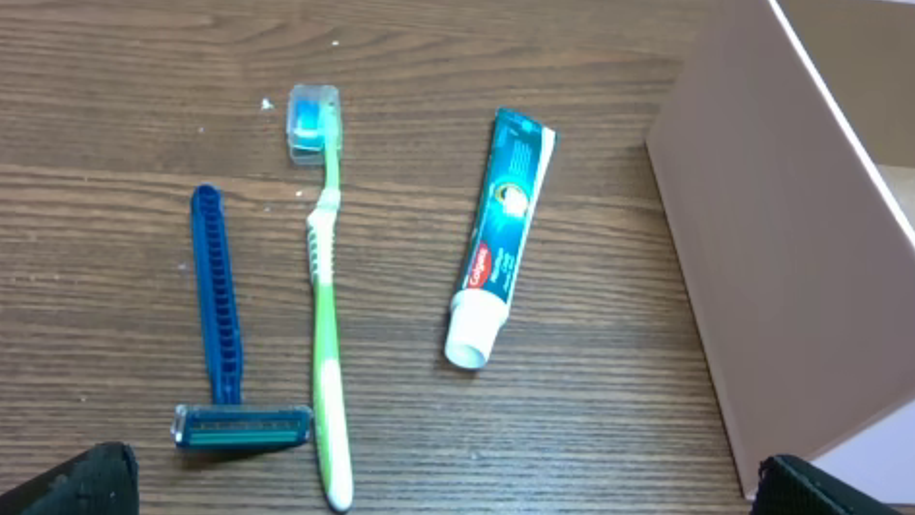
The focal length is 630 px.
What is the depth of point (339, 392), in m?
0.214
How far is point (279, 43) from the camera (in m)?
0.335
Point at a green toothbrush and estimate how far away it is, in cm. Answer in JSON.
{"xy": [327, 330], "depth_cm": 22.8}
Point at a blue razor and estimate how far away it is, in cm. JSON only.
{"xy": [221, 330], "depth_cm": 21.8}
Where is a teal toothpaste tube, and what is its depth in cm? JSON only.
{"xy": [501, 233], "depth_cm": 25.0}
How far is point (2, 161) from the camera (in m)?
0.260
